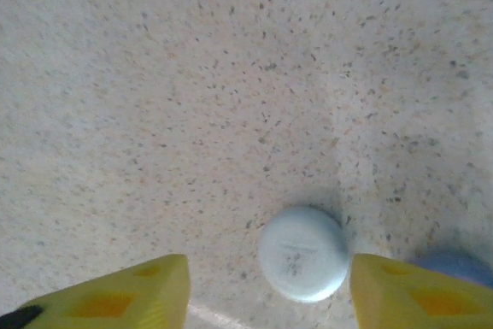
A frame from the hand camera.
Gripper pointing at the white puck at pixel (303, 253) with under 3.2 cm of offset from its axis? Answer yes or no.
No.

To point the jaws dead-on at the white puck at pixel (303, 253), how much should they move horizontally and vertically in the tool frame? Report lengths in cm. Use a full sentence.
It's 1.8 cm right and 5.2 cm down in the gripper's frame.

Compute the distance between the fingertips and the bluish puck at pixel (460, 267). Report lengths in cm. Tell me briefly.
Distance is 10.2 cm.

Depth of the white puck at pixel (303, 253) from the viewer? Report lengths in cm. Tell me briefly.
17.0 cm from the camera.

